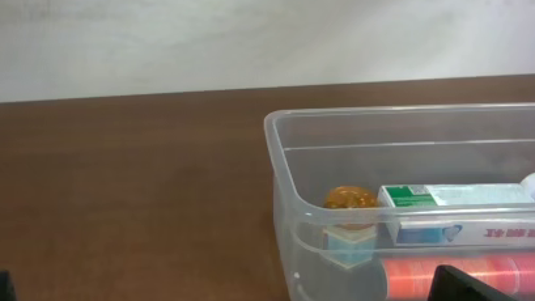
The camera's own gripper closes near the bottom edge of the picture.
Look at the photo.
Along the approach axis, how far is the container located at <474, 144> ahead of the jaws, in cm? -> 25.9 cm.
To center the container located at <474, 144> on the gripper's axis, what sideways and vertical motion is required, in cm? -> 21.5 cm to the right, 9.3 cm down.
